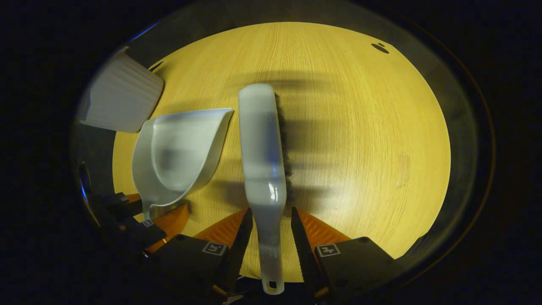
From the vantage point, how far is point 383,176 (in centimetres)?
12.9

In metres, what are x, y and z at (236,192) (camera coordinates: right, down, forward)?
(-0.042, 0.050, 0.155)

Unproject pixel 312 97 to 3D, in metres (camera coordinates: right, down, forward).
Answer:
(0.049, -0.080, 0.145)

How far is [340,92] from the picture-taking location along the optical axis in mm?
140

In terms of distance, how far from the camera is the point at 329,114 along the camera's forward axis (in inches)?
5.58

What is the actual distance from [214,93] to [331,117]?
16.1cm

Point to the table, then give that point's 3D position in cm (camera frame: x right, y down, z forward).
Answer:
(360, 127), at (10.8, -4.0, 13.7)

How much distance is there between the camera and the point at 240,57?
159mm

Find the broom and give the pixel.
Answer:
(264, 148)

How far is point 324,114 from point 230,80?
14.0cm

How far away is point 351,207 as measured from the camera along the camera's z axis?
0.444ft

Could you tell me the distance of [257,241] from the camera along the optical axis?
5.77 inches

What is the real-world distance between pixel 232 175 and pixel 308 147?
0.312 feet

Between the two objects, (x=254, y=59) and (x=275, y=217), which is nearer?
(x=275, y=217)

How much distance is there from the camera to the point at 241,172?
6.09 inches

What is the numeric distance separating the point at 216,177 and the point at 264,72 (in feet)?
0.566

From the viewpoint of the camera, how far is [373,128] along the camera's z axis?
0.440ft

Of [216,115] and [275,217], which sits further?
[216,115]
